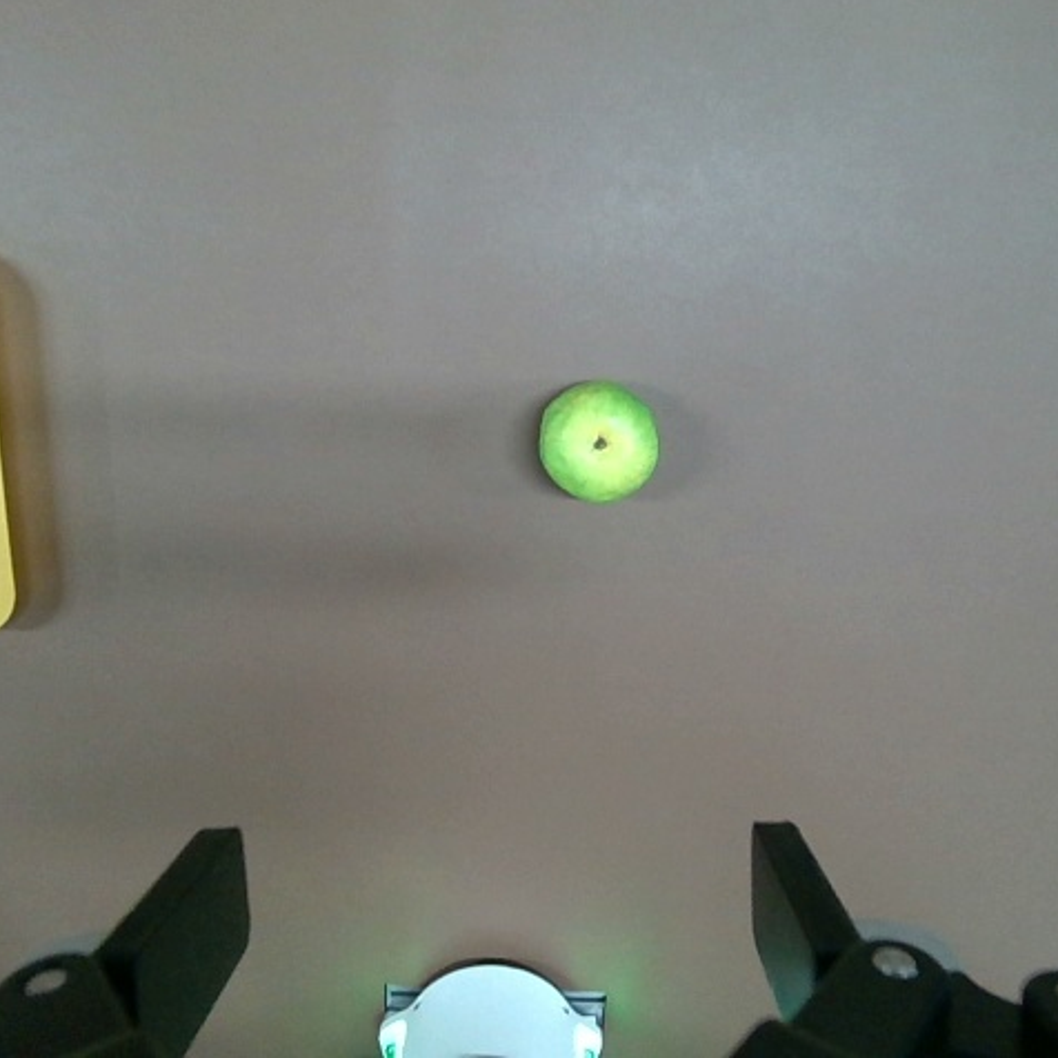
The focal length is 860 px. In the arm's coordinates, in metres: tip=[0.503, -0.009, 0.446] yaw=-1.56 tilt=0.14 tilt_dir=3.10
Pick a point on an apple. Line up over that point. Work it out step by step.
Apple: pixel (599, 438)
Spot straight below the gripper: (538, 447)
Offset right in the image ≈ 0.039 m
Offset up in the image ≈ 0.016 m
Image right, in the arm's axes = (cos(yaw), sin(yaw)) = (cos(-1.56), sin(-1.56)) = (0.011, -1.000)
Image up, in the arm's axes = (-sin(yaw), cos(yaw)) = (1.000, 0.011)
Move = offset right × image right + offset up × image up = 0.039 × (0.011, -1.000) + 0.016 × (1.000, 0.011) = (0.016, -0.039) m
Target = tip + move = (0.503, -0.009) + (0.016, -0.039) = (0.519, -0.048) m
Length of the move = √(0.016² + (-0.039)²) = 0.042 m
Lined up to begin with (within 0.02 m)? 0.042 ≥ 0.02, so no
